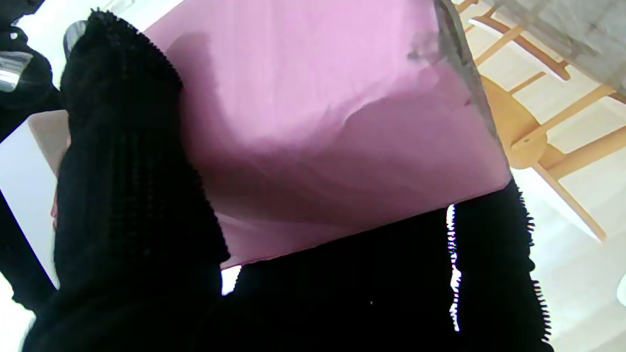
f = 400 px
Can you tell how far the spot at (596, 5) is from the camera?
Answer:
29.9cm, roughly.
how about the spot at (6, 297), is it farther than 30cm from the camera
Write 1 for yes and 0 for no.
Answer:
1
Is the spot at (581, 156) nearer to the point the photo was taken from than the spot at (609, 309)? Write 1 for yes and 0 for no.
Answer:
0
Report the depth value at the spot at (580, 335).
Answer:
That's 32.2cm.
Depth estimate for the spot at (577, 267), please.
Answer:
Its depth is about 34.4cm.
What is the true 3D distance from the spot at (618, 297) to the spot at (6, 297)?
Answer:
~93.8cm
